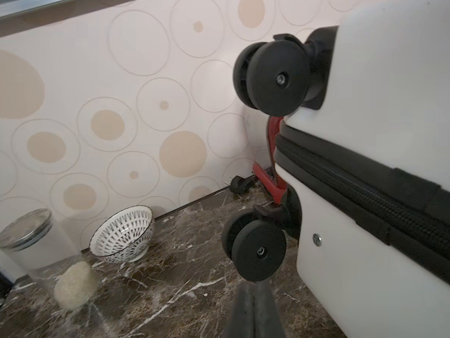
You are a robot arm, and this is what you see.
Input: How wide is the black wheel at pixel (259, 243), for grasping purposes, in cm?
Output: roughly 5.5 centimetres
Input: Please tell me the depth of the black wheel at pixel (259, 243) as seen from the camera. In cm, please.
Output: It's about 24.2 centimetres away.
